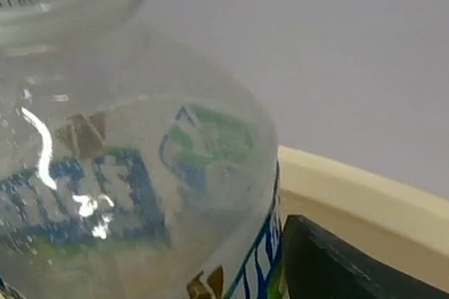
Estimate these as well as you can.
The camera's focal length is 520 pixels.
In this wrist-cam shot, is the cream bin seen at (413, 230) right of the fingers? Yes.
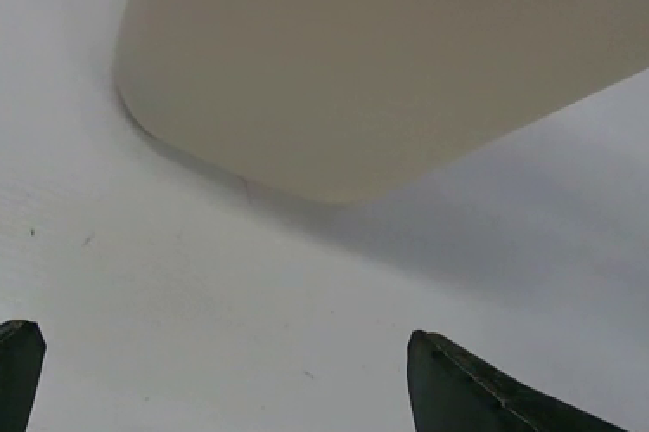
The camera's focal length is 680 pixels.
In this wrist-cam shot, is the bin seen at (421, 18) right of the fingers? Yes.
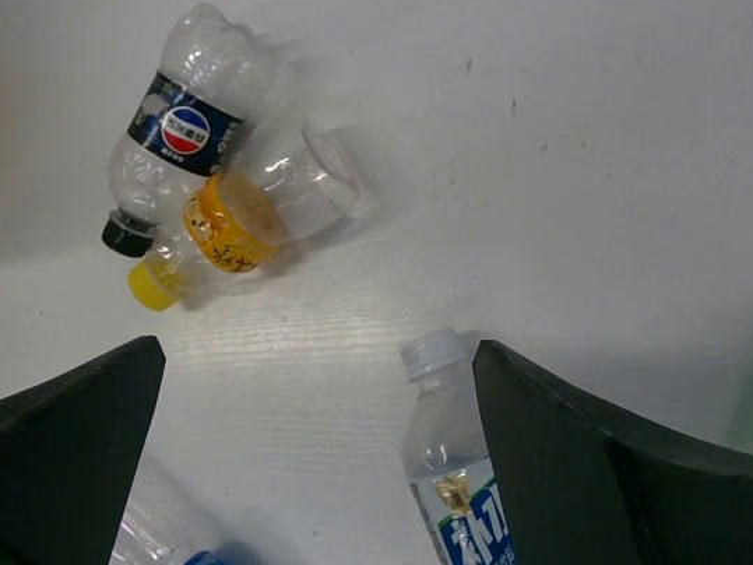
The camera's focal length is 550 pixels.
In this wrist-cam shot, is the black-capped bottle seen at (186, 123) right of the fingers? No.
